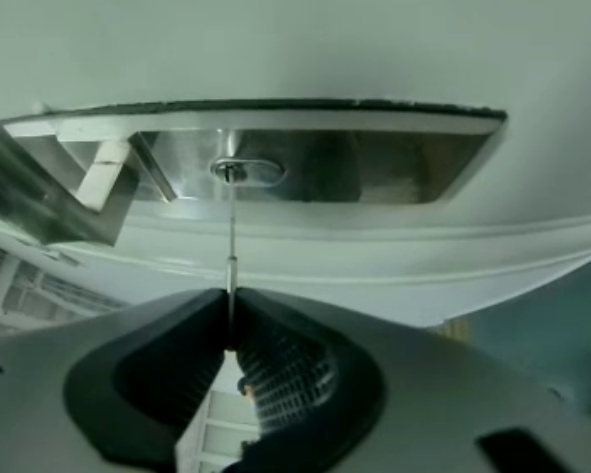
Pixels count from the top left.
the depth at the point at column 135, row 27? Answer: Depth: 6 centimetres.
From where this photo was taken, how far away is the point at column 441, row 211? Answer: I'd say 20 centimetres.
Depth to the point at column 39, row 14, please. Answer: Roughly 4 centimetres.
